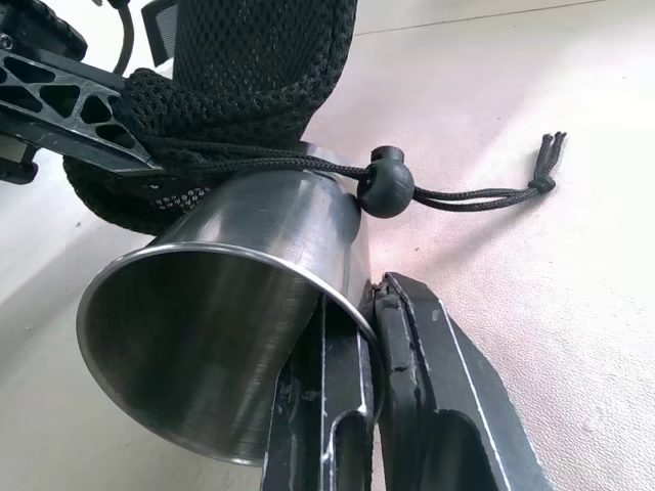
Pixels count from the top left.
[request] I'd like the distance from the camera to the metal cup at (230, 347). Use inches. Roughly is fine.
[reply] 4
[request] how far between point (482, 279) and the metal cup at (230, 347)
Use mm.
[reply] 79
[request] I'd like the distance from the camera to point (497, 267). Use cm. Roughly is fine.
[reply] 13
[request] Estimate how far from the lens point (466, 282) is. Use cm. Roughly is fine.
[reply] 13
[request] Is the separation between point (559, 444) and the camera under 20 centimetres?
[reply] yep
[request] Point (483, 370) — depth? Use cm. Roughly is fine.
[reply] 6
